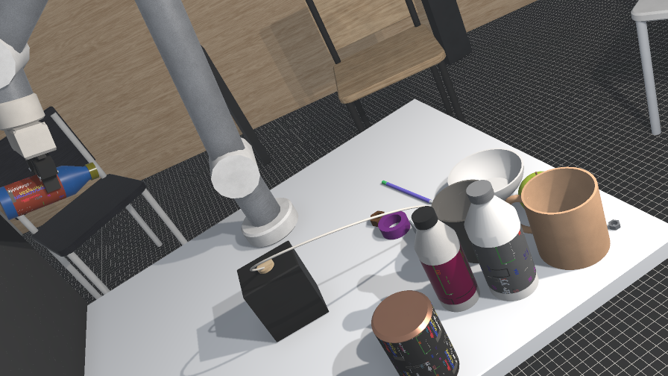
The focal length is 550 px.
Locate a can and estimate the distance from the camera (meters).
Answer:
(414,336), 0.594 meters

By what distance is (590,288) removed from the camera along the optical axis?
0.673 meters

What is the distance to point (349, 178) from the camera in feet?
3.655

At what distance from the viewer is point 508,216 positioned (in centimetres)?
64.8

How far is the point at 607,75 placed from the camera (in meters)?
2.299

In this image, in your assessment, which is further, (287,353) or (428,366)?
(287,353)

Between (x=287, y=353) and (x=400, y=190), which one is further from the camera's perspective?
(x=400, y=190)

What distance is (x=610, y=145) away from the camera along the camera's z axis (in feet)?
6.428

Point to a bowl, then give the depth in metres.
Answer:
(491,170), 0.915 metres

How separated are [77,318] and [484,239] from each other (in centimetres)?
83.9

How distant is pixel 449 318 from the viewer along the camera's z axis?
28.68 inches

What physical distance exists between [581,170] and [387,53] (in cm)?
167.5

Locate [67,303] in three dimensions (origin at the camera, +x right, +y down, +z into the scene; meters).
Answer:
(-0.528, 0.228, 1.085)

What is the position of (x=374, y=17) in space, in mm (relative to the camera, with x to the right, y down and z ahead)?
(174, -730, 2348)

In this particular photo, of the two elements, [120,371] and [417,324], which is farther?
[120,371]

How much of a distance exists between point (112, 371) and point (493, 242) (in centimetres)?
69.6

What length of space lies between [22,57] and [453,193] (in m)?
0.706

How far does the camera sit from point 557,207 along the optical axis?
754mm

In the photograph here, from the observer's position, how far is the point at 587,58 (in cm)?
247.2

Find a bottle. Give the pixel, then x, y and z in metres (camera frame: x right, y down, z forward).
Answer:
(37, 194), at (-0.491, 0.011, 0.908)
